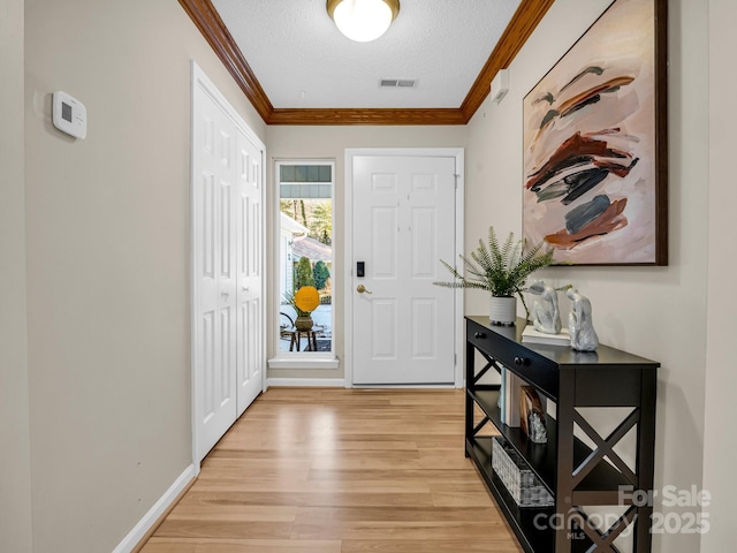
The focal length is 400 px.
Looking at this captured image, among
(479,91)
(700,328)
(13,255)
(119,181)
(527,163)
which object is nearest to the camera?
(13,255)

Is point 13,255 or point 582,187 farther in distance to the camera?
point 582,187

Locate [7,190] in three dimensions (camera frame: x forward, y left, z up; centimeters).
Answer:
(71, 63, 15)

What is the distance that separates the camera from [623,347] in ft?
4.64

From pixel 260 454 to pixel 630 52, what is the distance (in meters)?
2.56

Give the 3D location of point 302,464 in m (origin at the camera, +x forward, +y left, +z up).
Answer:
(2.26, 0.37, -1.05)

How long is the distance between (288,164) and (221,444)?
2414 mm

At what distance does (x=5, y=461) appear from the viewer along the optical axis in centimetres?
71

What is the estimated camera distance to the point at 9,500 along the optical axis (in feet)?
2.34

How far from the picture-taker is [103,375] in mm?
1396

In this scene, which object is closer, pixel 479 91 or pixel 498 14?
pixel 498 14

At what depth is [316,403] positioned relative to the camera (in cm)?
326

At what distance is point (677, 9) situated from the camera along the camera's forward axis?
3.79 ft

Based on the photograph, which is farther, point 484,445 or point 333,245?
point 333,245

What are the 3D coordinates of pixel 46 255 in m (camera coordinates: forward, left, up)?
(1.14, 0.91, 0.06)

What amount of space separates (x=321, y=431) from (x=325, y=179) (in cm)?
235

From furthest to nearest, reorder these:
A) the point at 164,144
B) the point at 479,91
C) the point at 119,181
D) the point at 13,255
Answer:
the point at 479,91 > the point at 164,144 > the point at 119,181 > the point at 13,255

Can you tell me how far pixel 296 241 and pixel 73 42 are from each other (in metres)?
2.99

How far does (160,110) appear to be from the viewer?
5.87 feet

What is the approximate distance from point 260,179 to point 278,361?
1.62 meters

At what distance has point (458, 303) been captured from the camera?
3.65 meters

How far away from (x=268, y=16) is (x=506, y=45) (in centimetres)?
140

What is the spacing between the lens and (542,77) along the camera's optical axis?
1.99 metres
